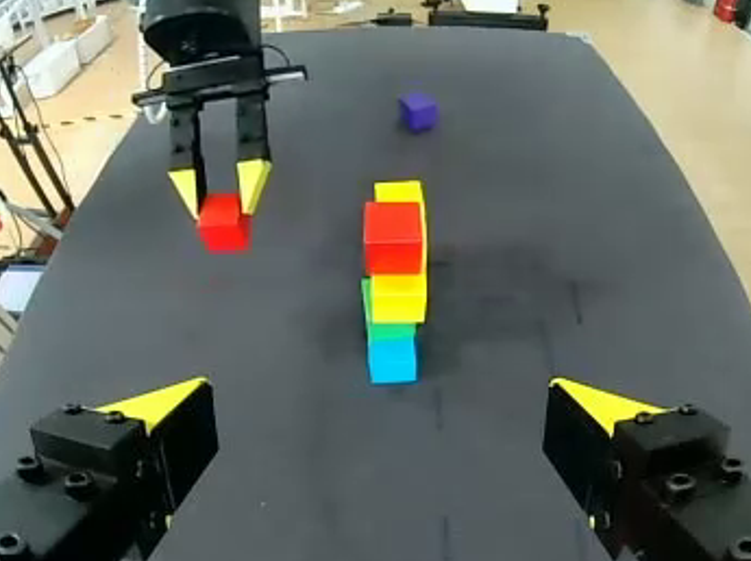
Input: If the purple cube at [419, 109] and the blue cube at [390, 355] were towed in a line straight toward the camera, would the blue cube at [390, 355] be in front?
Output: yes
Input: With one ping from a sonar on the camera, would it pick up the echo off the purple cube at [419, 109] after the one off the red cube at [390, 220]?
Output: yes
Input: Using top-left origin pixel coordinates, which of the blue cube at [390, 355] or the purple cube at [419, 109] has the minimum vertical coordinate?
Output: the purple cube
